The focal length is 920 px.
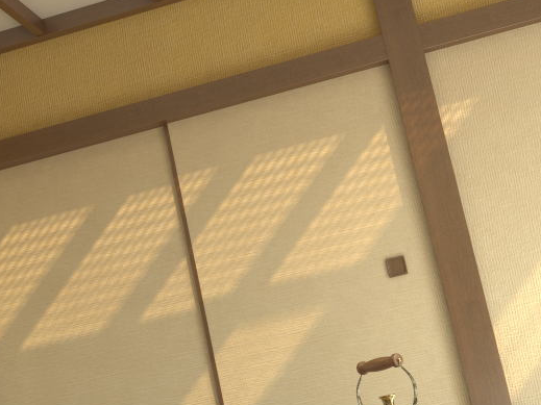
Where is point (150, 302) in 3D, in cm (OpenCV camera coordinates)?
(-66, 55, 509)

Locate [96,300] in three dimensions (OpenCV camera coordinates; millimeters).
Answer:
(-971, 548, 5154)

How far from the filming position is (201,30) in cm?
526

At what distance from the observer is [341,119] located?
5017 mm

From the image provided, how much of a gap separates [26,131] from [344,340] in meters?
2.19

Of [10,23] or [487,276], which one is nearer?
[487,276]

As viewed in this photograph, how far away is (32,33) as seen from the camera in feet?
17.7

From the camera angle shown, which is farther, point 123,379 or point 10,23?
point 10,23

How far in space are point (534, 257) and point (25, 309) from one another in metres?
2.80

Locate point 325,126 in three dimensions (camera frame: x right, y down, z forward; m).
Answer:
(0.30, -0.41, 5.03)

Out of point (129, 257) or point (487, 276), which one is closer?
point (487, 276)

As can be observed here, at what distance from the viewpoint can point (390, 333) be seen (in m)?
4.77

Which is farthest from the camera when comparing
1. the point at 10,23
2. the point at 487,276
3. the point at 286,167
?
the point at 10,23

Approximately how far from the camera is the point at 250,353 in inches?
193

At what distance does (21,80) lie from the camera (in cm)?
544

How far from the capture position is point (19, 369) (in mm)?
5179

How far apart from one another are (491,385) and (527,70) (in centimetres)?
165

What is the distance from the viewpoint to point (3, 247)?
532 cm

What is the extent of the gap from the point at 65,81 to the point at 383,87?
182 cm

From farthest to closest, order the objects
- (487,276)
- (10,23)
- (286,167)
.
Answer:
1. (10,23)
2. (286,167)
3. (487,276)

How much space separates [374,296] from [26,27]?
8.00ft

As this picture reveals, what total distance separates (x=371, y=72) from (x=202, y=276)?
1.43 metres

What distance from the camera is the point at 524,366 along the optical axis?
15.1 feet
